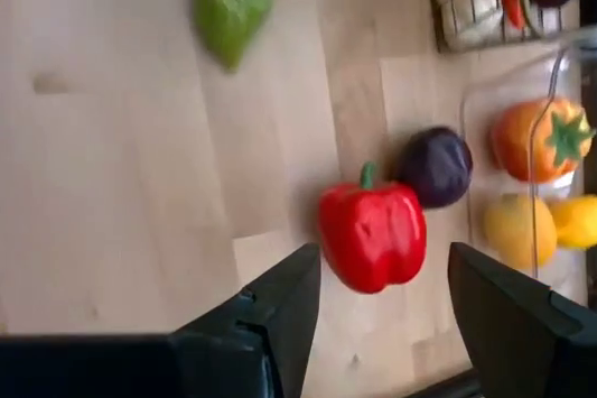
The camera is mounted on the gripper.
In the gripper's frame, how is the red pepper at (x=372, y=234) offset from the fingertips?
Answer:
Right 0.2 centimetres, down 4.8 centimetres, forward 12.1 centimetres
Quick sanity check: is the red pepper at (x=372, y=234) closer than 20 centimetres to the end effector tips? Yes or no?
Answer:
Yes
